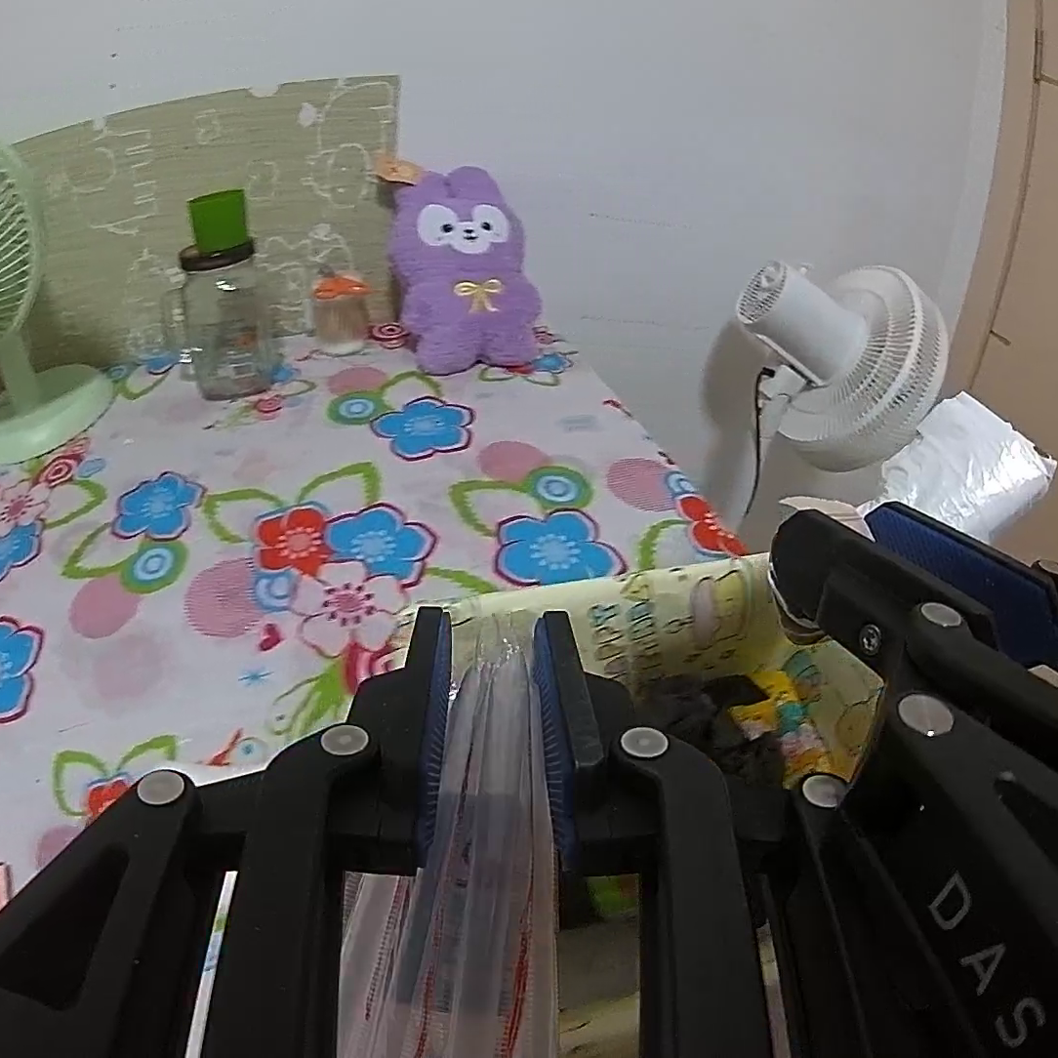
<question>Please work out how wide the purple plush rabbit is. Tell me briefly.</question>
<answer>Roughly 0.13 m.</answer>
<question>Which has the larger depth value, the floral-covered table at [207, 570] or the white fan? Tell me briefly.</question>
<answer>The white fan is further.</answer>
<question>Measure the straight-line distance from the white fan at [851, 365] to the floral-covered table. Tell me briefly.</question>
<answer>Somewhere around 0.72 m.</answer>
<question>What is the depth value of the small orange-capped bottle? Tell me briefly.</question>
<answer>The small orange-capped bottle sits about 0.57 m away.</answer>
